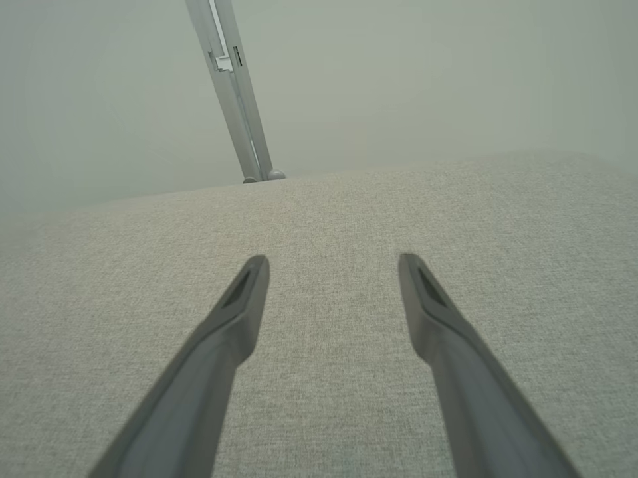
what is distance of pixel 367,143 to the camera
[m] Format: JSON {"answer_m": 0.721}
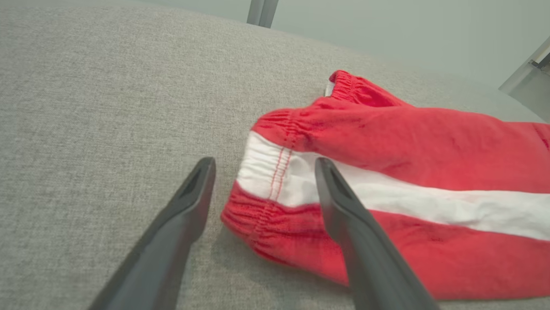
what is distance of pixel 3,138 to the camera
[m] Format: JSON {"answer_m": 0.118}
